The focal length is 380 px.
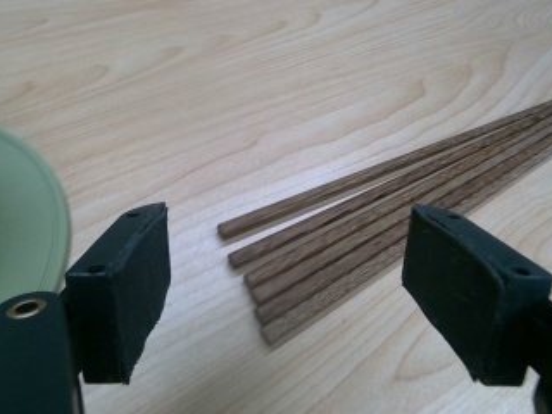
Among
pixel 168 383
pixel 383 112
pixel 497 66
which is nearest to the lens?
pixel 168 383

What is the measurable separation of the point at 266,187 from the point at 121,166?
0.072m

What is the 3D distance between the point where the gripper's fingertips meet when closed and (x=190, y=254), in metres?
0.060

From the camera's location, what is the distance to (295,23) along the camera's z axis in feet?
0.915

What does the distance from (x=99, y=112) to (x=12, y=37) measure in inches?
3.55

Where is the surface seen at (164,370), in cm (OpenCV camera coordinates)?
(-4.0, 5.8, 13.1)

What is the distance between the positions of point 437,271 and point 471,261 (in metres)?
0.012

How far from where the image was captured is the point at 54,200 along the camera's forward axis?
15.7 centimetres

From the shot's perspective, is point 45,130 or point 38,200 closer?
point 38,200

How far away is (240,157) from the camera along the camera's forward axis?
0.194 metres

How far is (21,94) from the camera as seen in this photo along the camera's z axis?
7.69 inches

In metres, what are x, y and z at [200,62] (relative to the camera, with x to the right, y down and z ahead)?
(-0.048, -0.092, 0.235)

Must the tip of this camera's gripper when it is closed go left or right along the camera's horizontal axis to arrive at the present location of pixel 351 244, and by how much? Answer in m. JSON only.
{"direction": "right", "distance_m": 0.031}

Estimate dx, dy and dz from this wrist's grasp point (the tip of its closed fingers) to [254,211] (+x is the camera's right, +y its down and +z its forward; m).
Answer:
(-0.012, -0.006, 0.058)

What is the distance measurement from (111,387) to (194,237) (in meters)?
0.066

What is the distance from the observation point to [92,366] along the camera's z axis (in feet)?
0.223

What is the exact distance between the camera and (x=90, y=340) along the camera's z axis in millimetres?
67

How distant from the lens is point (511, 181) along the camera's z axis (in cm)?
21.6

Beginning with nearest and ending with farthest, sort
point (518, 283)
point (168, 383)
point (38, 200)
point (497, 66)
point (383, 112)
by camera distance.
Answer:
point (518, 283), point (168, 383), point (38, 200), point (383, 112), point (497, 66)

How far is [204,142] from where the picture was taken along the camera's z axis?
0.197 m

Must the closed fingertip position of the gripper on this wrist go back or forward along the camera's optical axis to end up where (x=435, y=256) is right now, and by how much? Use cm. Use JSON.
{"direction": "back", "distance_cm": 2.7}

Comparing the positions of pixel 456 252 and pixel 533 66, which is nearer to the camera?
pixel 456 252

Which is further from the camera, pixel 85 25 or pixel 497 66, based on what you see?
pixel 497 66

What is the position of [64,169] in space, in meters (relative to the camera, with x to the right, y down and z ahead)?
(-0.101, -0.018, 0.172)

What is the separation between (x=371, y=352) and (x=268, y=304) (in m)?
0.044

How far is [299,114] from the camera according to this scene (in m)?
0.221
